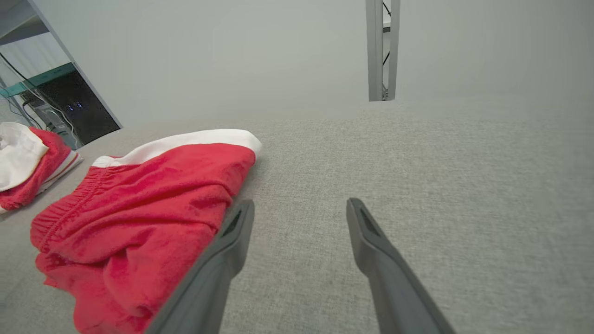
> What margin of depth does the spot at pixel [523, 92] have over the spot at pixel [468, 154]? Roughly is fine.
Looks like 0.30 m.
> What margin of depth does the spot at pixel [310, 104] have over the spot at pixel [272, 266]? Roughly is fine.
Looks like 0.50 m.
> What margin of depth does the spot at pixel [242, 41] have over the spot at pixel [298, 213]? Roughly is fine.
Looks like 0.41 m.
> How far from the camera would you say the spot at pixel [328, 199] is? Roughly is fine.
Roughly 0.18 m from the viewpoint.
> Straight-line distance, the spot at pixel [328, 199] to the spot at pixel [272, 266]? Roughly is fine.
Best guess: 0.07 m.
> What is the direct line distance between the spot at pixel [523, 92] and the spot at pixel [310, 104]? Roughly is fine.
I get 0.49 m.
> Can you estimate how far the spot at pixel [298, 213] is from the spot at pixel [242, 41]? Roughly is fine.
Looks like 0.59 m.
